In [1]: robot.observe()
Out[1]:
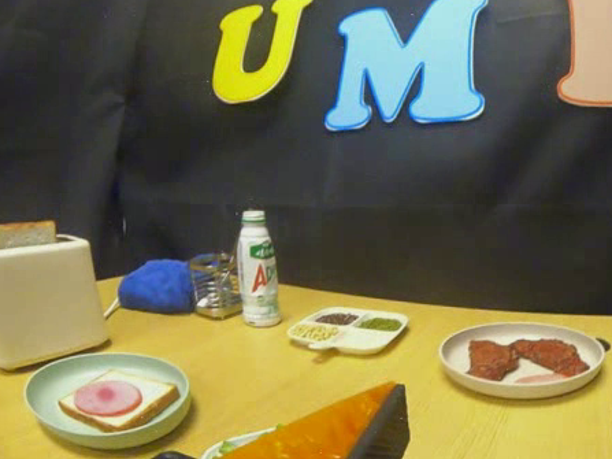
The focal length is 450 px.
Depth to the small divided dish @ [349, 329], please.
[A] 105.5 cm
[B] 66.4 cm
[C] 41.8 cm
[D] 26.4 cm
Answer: [B] 66.4 cm
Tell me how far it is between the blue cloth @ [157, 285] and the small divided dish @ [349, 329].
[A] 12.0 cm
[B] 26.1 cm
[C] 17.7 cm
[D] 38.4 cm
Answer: [D] 38.4 cm
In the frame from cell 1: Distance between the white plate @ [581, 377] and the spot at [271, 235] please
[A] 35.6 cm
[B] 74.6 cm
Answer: [B] 74.6 cm
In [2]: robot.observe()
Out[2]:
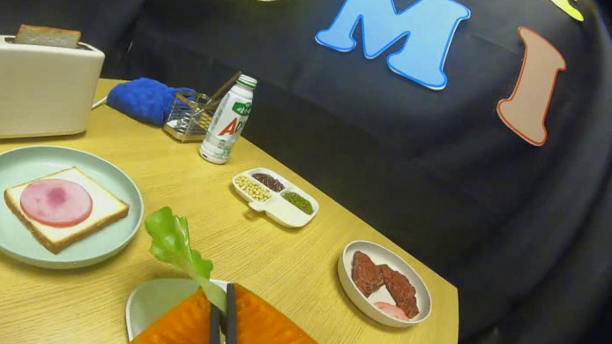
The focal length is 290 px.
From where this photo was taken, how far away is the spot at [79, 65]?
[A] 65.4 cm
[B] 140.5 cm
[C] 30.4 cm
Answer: [C] 30.4 cm
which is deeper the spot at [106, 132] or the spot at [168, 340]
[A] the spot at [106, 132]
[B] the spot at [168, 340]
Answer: [A] the spot at [106, 132]
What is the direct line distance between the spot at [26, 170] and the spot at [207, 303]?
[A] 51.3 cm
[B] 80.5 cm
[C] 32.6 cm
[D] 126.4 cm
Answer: [C] 32.6 cm
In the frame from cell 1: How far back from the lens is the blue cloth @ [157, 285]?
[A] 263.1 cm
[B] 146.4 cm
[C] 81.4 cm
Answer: [C] 81.4 cm
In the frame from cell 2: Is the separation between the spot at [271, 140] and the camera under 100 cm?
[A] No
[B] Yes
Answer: [B] Yes
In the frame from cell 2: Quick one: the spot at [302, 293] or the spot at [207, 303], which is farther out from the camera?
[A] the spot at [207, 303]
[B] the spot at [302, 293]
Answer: [B] the spot at [302, 293]
